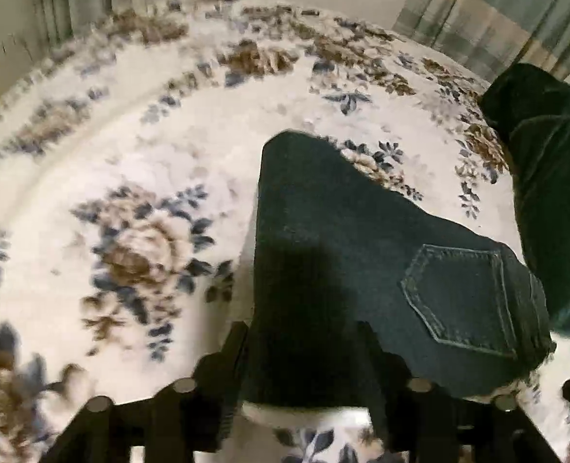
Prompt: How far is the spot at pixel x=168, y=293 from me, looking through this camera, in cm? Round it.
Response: 29

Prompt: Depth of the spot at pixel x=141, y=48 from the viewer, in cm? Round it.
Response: 54

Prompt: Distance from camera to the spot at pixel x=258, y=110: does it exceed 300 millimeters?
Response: Yes.

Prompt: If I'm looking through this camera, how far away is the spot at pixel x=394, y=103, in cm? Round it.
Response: 56

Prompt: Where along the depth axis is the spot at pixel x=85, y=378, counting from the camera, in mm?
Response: 227

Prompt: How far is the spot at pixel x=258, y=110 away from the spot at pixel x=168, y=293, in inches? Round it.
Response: 13

